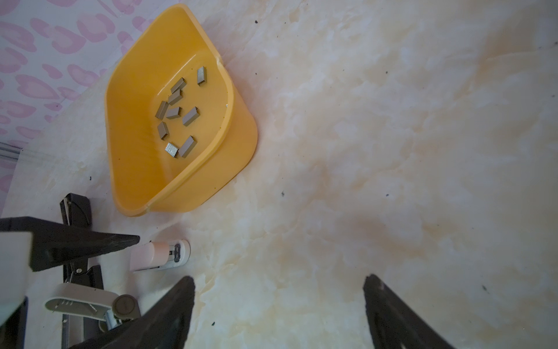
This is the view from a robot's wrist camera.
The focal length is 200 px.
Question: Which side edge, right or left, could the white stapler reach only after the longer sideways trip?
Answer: right

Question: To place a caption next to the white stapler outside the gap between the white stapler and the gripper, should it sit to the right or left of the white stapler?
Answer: left

